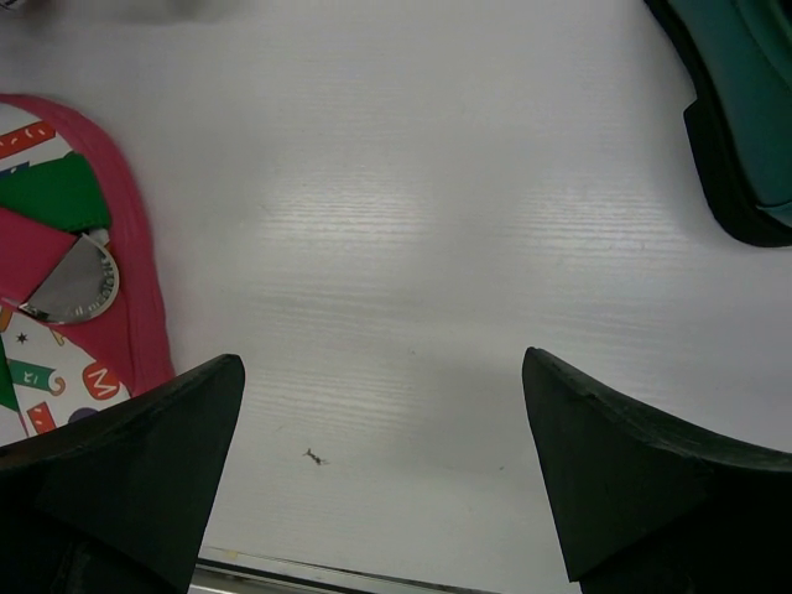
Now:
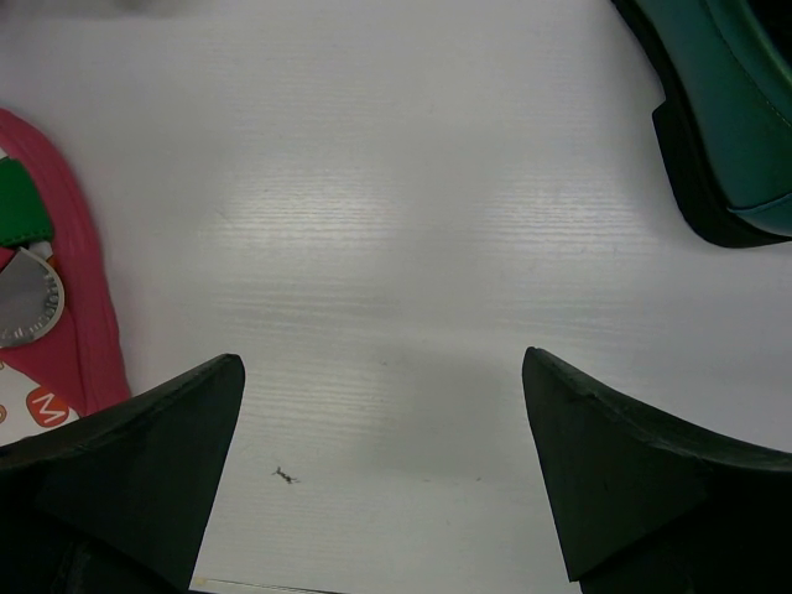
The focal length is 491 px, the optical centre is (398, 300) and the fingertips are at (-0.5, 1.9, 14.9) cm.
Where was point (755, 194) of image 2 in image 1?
[784, 191]
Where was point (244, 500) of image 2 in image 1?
[276, 479]
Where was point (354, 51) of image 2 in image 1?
[391, 52]
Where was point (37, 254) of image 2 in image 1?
[96, 240]
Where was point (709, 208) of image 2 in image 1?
[739, 206]
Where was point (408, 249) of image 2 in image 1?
[438, 243]
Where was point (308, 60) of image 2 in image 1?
[347, 61]
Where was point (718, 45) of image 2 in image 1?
[748, 43]
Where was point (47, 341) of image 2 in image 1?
[103, 319]
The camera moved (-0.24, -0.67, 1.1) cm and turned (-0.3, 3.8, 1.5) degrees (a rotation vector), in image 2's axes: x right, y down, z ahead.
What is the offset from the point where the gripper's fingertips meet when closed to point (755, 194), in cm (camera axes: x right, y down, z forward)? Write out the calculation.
In image 1: (784, 191)
Lens distortion: small
Without the rotation = (784, 191) rotated by (0.3, -3.8, -1.5) degrees = (731, 184)
Shift in x = 731 - 755 = -24 px
Pixels from centre = 731 - 398 = 333 px
Depth = (focal length · move right - pixels from centre · move ahead) / shift = (491 · (-0.24) - 333 · 1.1) / (-24) = (-117.84 - 366.3) / (-24) = -484.14 / (-24) = 20.2 cm
Right of the camera ≈ 14.9 cm
Down from the camera ≈ -4.4 cm
From the fingertips = (right, down, depth) - fingertips = (14.9, -4.4, 20.2) - (-0.5, 1.9, 14.9) = (15.4, -6.3, 5.3) cm
If I closed now, would that point be between the fingertips? no
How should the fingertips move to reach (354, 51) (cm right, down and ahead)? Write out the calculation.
In image 1: (391, 52)
Lens distortion: small
Without the rotation = (391, 52) rotated by (0.3, -3.8, -1.5) degrees = (352, 49)
Shift in x = 352 - 354 = -2 px, too small to triangulate
Depth by eye ≈ 27.1 cm
Right of the camera ≈ -2.4 cm
Down from the camera ≈ -13.9 cm
From the fingertips = (right, down, depth) - fingertips = (-2.4, -13.9, 27.1) - (-0.5, 1.9, 14.9) = (-1.9, -15.8, 12.2) cm
If I closed now, would that point be between the fingertips? no
